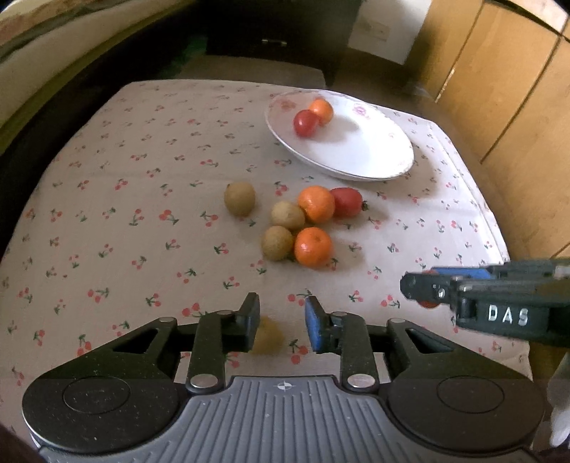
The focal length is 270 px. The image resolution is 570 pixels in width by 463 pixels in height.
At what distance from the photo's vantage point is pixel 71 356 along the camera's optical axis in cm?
13.8

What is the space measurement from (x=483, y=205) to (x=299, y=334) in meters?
0.35

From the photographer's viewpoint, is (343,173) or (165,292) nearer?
(165,292)

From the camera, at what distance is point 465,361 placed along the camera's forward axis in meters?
0.06

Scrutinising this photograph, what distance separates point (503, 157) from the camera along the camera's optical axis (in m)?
0.61

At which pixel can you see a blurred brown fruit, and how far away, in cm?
[267, 337], 18.4 cm

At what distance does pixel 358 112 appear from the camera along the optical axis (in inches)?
13.61

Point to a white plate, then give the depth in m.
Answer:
[374, 156], 0.315 m

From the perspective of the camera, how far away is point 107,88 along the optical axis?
0.32 m

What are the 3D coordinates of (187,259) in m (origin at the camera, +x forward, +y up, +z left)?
(0.205, -0.015, 0.078)

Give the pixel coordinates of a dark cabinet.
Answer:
(281, 32)

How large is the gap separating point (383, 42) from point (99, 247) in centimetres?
156.5

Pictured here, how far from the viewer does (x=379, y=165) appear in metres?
0.30

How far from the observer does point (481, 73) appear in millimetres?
638

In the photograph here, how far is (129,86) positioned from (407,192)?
18.35 inches

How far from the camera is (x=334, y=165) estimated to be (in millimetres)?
291

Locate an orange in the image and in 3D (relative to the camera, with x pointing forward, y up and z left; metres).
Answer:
(321, 110), at (0.308, 0.165, -0.047)

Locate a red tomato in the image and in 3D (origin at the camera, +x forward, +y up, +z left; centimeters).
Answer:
(305,123), at (29.2, 13.8, -2.5)

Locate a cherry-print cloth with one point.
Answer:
(124, 232)

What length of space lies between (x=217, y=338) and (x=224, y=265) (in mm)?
127

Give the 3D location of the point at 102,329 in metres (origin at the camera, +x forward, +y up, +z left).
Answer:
(0.157, -0.066, 0.135)

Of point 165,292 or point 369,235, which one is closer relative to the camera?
point 165,292

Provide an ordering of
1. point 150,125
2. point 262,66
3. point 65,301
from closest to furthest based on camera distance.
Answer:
point 65,301 → point 150,125 → point 262,66
